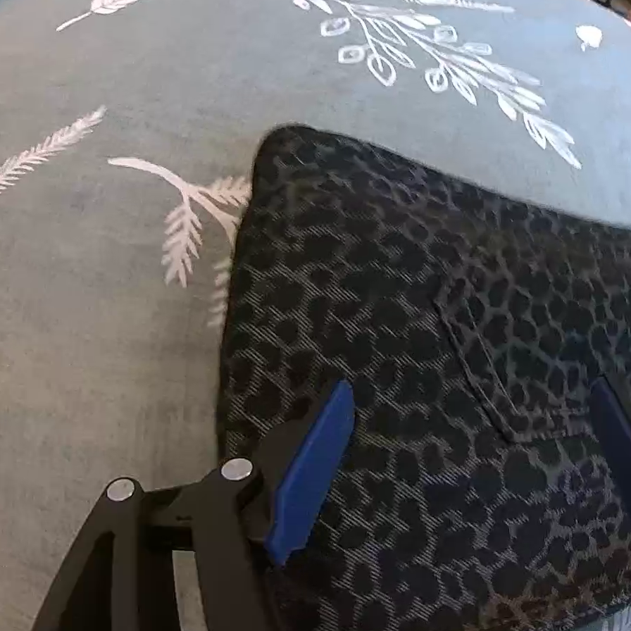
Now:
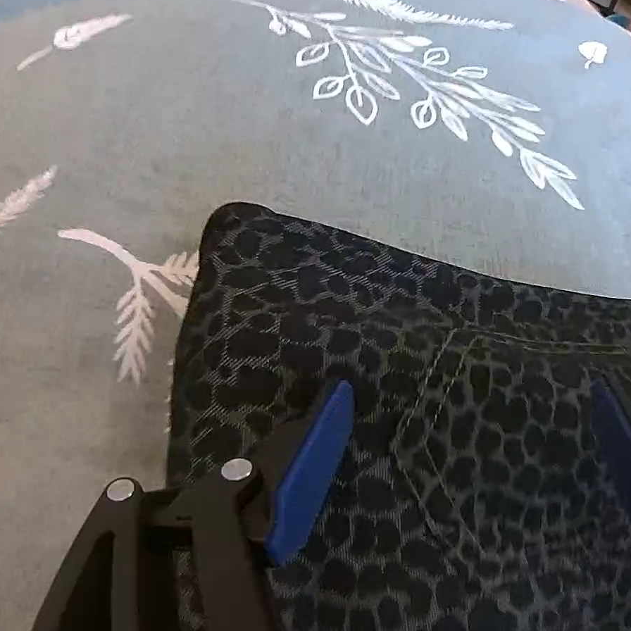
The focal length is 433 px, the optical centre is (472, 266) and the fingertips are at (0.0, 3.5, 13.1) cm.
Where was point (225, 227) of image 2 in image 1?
[282, 141]
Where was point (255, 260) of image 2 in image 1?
[313, 164]
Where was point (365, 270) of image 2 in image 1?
[405, 179]
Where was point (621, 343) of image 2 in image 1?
[621, 266]
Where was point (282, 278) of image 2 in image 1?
[338, 177]
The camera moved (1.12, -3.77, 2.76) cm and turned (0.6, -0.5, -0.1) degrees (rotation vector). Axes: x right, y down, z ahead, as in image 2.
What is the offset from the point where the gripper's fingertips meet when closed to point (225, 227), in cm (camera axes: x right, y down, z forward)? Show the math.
Match in image 1: (282, 141)
Lens distortion: too large to triangulate
Depth ≈ 15.7 cm
Right of the camera ≈ -10.2 cm
Down from the camera ≈ -1.6 cm
From the fingertips = (right, down, depth) - fingertips = (-10.2, -1.6, 15.7) - (0.0, 3.5, 13.1) = (-10.2, -5.1, 2.6) cm
Is that point where the fingertips would close? no
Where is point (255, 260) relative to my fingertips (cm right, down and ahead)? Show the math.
Match in image 1: (313, 164)
Lens distortion: too large to triangulate
Depth ≈ 15.2 cm
Right of the camera ≈ -8.4 cm
Down from the camera ≈ -0.2 cm
From the fingertips = (right, down, depth) - fingertips = (-8.4, -0.2, 15.2) - (0.0, 3.5, 13.1) = (-8.4, -3.7, 2.1) cm
Is that point where the fingertips would close? no
